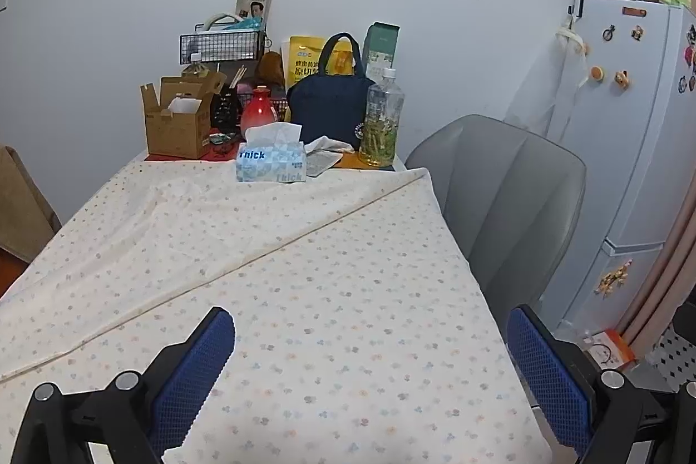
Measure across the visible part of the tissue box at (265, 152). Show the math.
Physical size ≈ 13.2 cm
Opposite edges: (237, 152), (305, 152)
Apparent size = 305 - 237 = 68 px
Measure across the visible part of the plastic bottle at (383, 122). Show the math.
Physical size ≈ 8.0 cm
Opposite edges: (364, 120), (398, 125)
Apparent size = √((398 - 364)² + (125 - 120)²) = 34 px
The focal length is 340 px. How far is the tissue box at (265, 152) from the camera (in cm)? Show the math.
Distance from the camera = focal length · physical size / apparent size = 340 · 13.2 / 68 = 66.0 cm
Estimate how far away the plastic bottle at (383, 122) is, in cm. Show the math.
Distance from the camera = focal length · physical size / apparent size = 340 · 8.0 / 34 = 80.0 cm
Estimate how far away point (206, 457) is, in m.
0.205
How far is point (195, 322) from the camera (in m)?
0.332
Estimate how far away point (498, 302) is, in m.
0.711
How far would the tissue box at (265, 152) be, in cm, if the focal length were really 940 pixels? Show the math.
Distance from the camera = focal length · physical size / apparent size = 940 · 13.2 / 68 = 182.5 cm
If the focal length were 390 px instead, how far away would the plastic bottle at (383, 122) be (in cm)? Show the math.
Distance from the camera = focal length · physical size / apparent size = 390 · 8.0 / 34 = 91.8 cm
